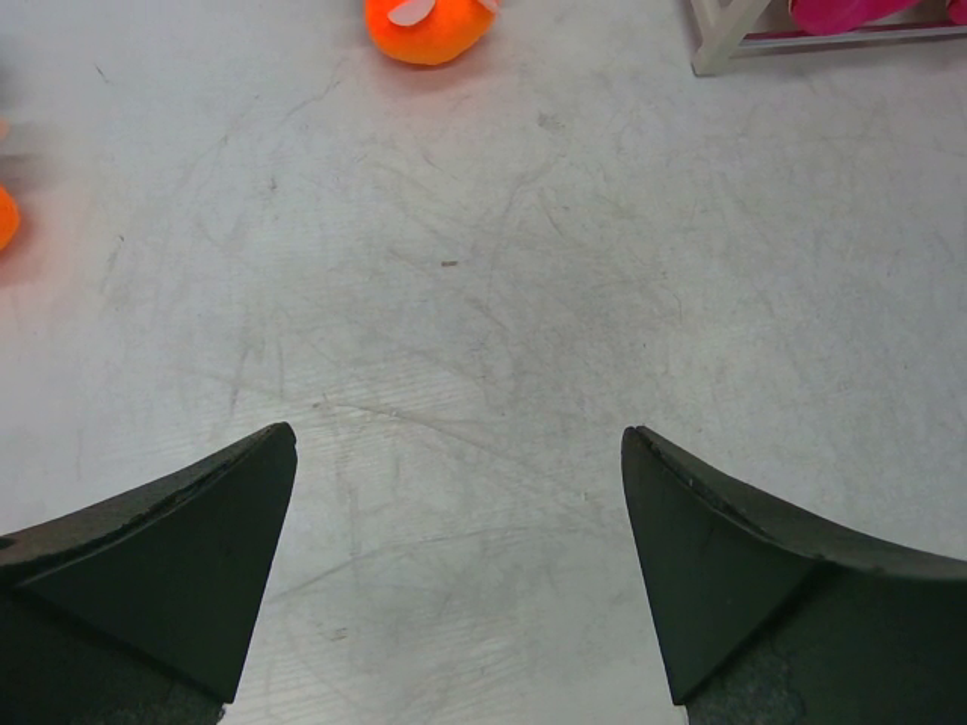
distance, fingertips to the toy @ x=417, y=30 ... 30.7 centimeters
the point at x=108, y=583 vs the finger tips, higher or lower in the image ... lower
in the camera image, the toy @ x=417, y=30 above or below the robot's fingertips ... above
